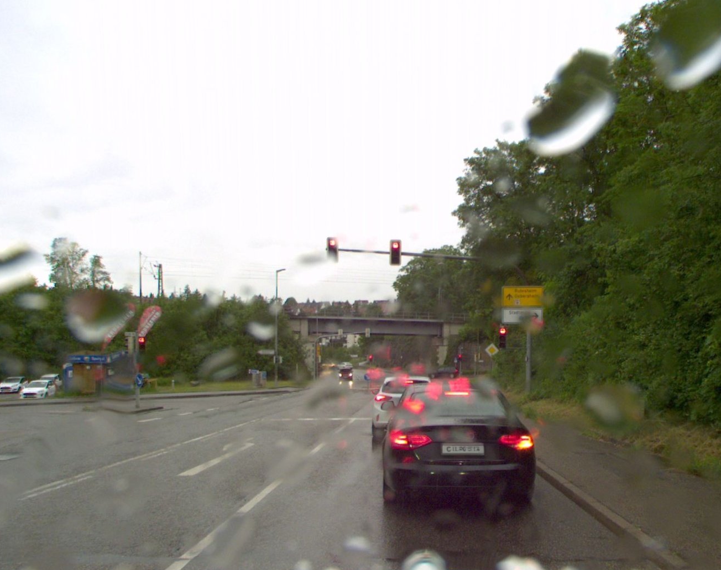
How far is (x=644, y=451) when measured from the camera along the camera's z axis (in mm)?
8980

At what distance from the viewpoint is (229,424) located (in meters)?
16.1

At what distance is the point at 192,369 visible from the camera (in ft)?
198

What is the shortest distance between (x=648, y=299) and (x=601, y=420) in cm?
303

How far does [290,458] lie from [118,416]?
13.8m

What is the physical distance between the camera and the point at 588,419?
41.8 feet

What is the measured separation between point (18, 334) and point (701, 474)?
204ft

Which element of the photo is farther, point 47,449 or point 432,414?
point 47,449

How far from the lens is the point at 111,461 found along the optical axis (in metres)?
9.61

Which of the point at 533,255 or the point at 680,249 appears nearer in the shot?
the point at 680,249

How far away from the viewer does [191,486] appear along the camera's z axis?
7178 millimetres

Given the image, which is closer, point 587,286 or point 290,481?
point 290,481

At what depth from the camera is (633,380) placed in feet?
38.7

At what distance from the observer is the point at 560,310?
23.3m

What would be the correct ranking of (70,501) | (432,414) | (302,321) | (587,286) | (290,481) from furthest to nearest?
(302,321)
(587,286)
(290,481)
(70,501)
(432,414)

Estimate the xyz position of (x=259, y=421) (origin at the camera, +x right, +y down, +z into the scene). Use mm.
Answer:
(-3120, 4284, 16749)

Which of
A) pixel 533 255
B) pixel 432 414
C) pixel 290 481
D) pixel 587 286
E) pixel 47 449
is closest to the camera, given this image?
pixel 432 414

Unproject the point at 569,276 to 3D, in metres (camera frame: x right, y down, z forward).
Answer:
(8.07, -0.27, 20.22)

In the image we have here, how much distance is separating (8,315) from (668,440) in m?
63.6

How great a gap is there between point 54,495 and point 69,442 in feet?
23.5

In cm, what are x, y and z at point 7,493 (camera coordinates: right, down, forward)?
(-453, 269, 701)

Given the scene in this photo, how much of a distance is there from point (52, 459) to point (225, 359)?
172 ft

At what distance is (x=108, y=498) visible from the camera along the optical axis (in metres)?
6.54
